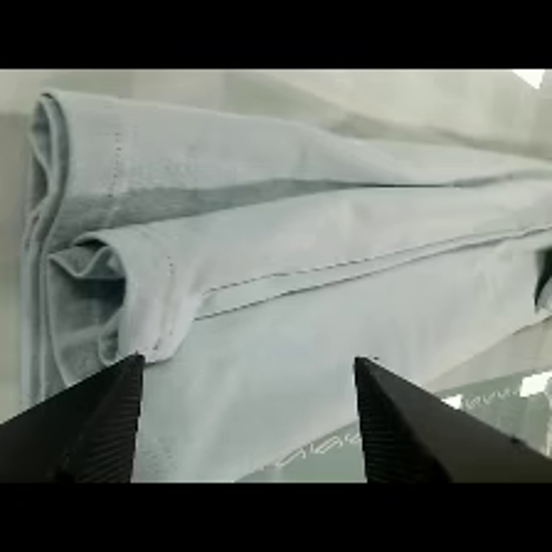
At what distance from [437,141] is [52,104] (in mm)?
244

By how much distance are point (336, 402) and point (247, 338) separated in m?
0.09

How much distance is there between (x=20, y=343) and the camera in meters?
0.19

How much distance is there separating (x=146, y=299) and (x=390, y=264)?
0.598 ft

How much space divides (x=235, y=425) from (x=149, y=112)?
148 mm

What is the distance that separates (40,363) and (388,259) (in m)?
0.21

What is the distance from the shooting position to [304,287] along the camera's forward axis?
295 millimetres

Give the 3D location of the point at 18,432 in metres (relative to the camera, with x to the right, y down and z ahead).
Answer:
(-0.033, 0.020, 0.082)

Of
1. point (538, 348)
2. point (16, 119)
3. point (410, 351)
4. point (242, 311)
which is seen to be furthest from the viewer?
point (538, 348)

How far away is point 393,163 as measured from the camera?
323 mm

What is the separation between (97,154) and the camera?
19.7 cm

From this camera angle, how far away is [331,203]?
29.1cm

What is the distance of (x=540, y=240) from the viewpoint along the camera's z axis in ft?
1.69

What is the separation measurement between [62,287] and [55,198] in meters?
0.03

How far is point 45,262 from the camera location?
19.2cm

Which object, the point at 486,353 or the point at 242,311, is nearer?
the point at 242,311

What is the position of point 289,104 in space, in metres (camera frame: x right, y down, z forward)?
(0.014, -0.078, 0.256)

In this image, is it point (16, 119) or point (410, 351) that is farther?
point (410, 351)

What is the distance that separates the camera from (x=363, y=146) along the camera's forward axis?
301 millimetres

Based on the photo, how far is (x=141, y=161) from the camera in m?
0.21

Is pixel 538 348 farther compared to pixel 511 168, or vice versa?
pixel 538 348

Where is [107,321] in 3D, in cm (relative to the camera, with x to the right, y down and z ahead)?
(-5.3, 1.3, 21.1)

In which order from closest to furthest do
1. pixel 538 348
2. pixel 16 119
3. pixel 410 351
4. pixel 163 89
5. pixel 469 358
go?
pixel 16 119, pixel 163 89, pixel 410 351, pixel 469 358, pixel 538 348
